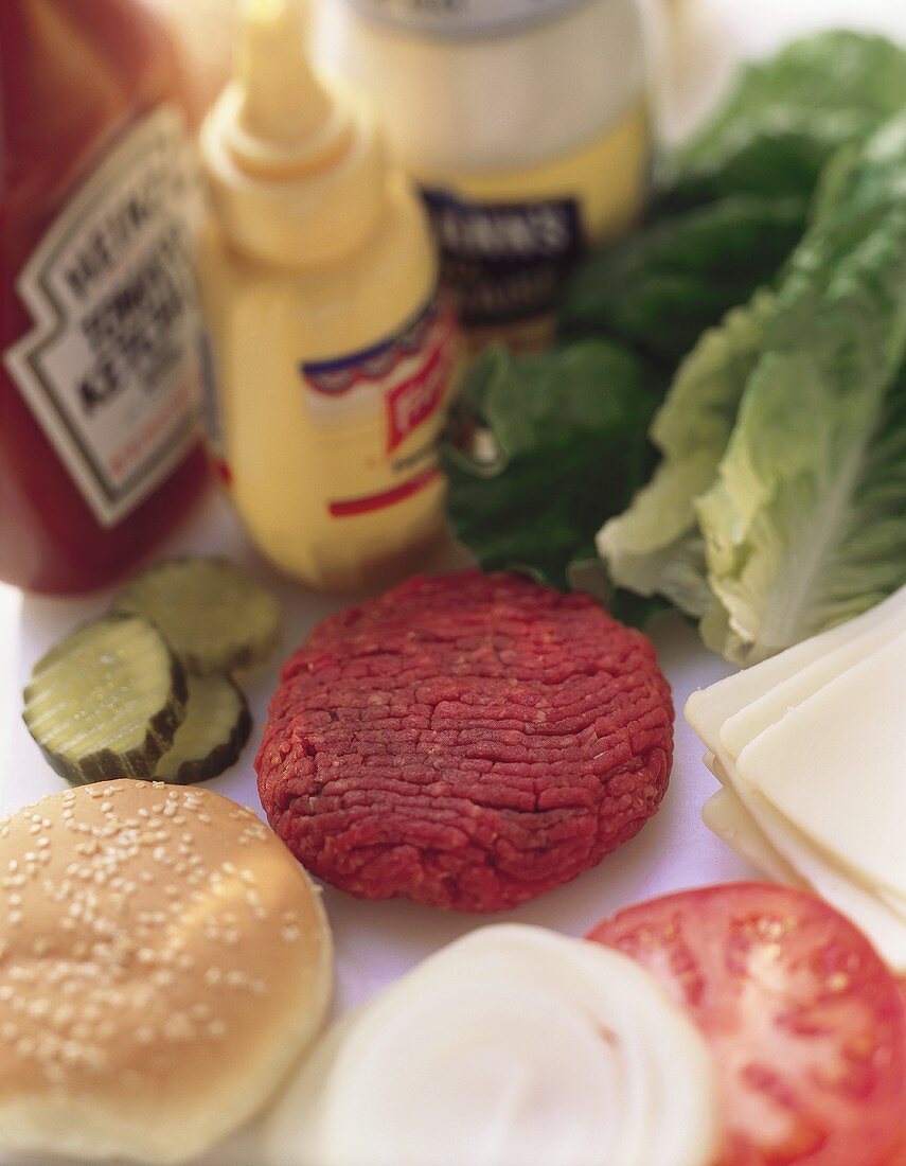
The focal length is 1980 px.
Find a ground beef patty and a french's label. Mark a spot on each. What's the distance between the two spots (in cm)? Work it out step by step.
Ground beef patty: pixel (465, 743), depth ~ 47.2 cm
French's label: pixel (390, 400), depth ~ 52.3 cm
Offset in the image plane ~ 8.9 cm
Depth offset = 52.3 - 47.2 = 5.1 cm
Straight-line distance = sqrt(offset in the image plane**2 + depth offset**2) = sqrt(8.9**2 + 5.1**2) = 10.3 cm
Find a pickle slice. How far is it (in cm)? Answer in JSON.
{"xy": [106, 700], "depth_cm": 49.5}
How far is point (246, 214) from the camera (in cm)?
49.8
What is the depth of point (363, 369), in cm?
51.4
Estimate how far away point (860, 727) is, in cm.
46.4
